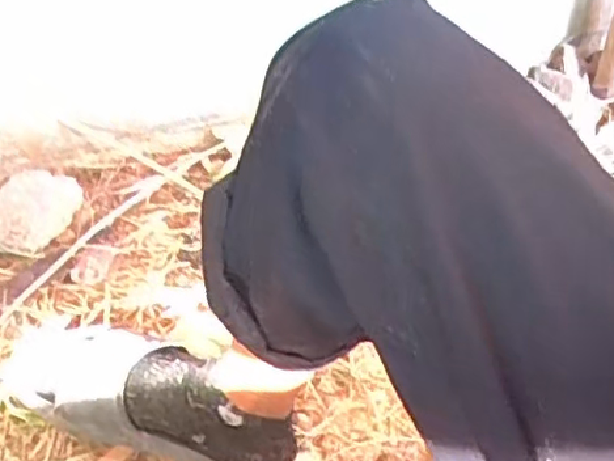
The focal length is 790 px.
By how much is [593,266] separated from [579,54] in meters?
0.811

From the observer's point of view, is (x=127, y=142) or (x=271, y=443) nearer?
(x=271, y=443)

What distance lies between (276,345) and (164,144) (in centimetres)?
51.4

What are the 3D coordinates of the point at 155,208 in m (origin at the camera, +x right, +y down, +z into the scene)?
(-0.169, -0.024, 0.891)

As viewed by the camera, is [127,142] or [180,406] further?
[127,142]

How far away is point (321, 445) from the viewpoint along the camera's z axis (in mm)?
728

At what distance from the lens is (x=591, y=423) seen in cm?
33.5

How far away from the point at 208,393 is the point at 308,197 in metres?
0.329

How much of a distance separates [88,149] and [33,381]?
0.943ft

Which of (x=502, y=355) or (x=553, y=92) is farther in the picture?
(x=553, y=92)

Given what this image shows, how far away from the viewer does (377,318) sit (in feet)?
1.151

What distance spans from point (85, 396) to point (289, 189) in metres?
0.414

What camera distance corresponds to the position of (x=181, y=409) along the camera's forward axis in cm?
65.4

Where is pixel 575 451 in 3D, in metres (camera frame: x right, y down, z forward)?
(0.117, 0.096, 0.341)

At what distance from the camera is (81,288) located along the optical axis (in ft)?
2.735

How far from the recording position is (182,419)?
0.658 m

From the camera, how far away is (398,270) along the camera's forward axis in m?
0.341

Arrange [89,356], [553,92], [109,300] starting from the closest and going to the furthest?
[89,356] < [109,300] < [553,92]

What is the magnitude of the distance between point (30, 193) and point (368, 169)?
0.638m

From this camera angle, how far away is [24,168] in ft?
2.958

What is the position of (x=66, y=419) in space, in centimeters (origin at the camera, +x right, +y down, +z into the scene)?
(-21.0, 16.5, 70.1)

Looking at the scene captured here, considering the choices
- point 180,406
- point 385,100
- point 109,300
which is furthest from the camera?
point 109,300

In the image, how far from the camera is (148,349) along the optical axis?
69.7 centimetres
